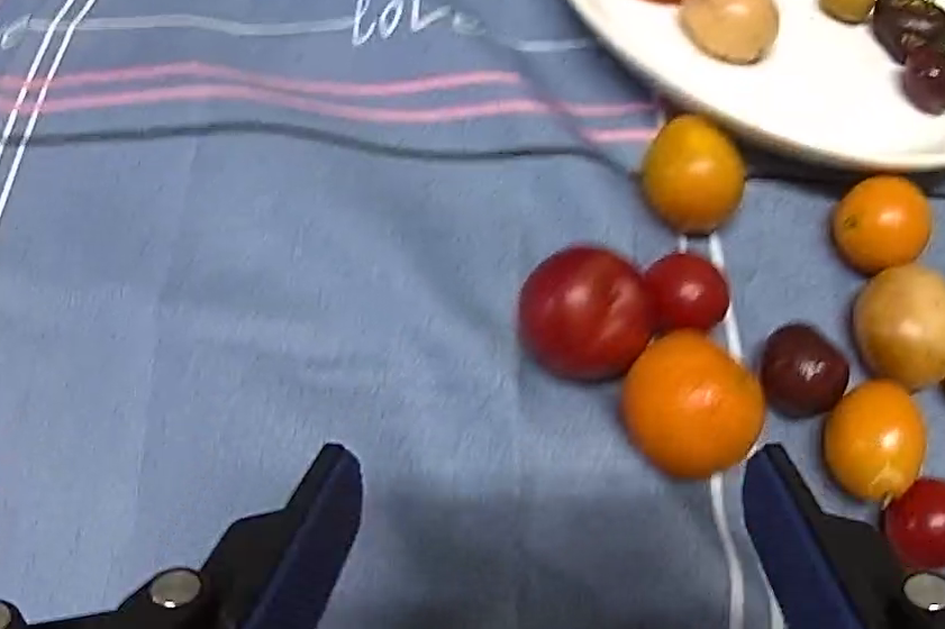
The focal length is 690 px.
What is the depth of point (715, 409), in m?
0.187
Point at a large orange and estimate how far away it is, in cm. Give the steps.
Pixel: (691, 404)
Edges: (646, 459), (735, 356)
Span in the image = √((735 − 646)² + (459 − 356)²) = 136 px
Physical span ≈ 3.9 cm
Distance from the camera = focal length × physical span / span in the image = 690 × 3.9 / 136 = 19.8 cm
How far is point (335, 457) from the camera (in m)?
0.107
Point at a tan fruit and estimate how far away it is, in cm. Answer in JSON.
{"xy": [730, 17], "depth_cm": 27.7}
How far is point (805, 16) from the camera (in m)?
0.319
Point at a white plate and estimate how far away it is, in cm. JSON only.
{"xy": [812, 78], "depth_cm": 29.6}
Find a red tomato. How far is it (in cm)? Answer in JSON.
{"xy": [929, 522], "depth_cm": 18.3}
